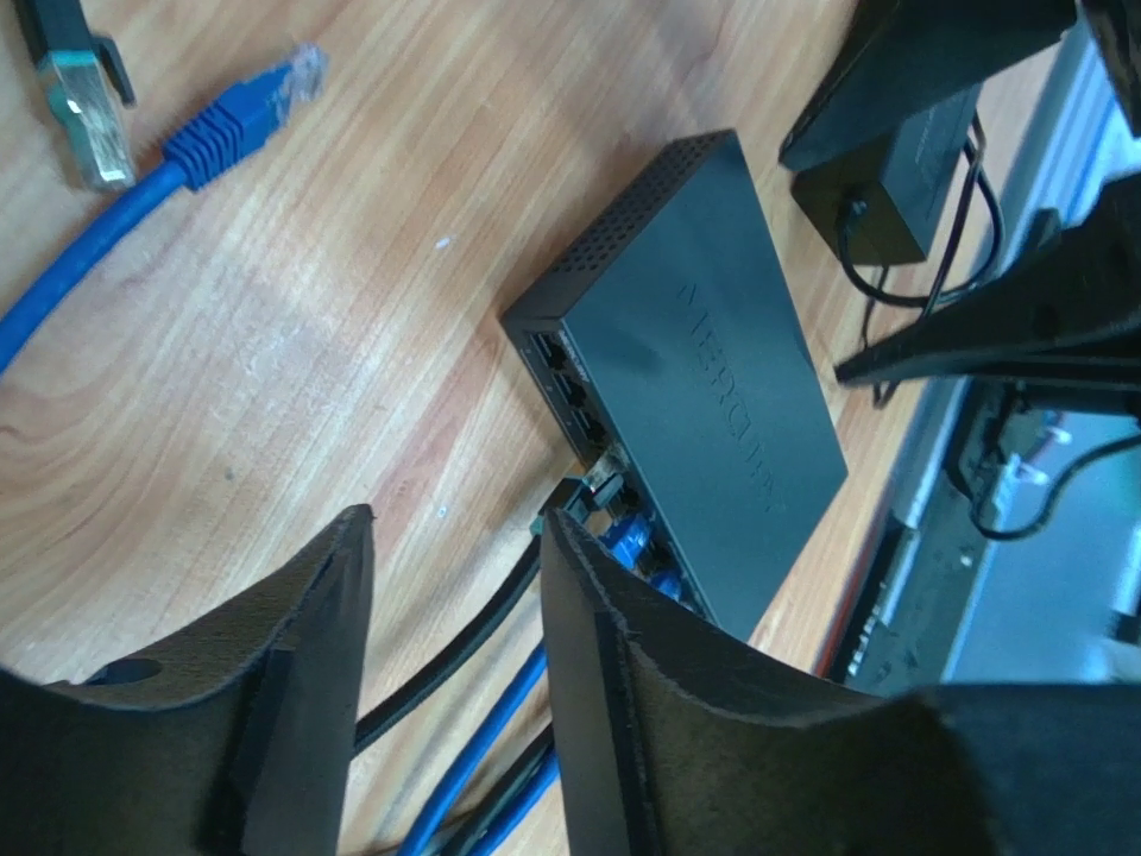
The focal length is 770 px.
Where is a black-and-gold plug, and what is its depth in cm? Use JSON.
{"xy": [86, 125], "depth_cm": 14.5}
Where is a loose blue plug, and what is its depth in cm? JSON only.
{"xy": [225, 125], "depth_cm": 15.7}
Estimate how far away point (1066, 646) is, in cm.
66.3
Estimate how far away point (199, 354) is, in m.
0.172
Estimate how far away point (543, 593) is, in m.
0.138
